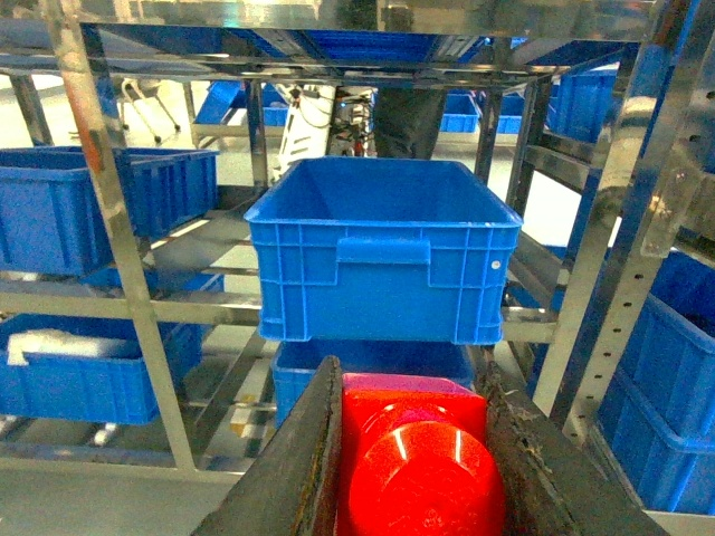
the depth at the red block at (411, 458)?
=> approximately 0.069 meters
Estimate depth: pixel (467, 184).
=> approximately 0.764 meters
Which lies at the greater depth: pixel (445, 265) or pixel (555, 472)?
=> pixel (445, 265)
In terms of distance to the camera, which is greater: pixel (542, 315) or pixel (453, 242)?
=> pixel (542, 315)
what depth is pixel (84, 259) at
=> approximately 0.746 meters
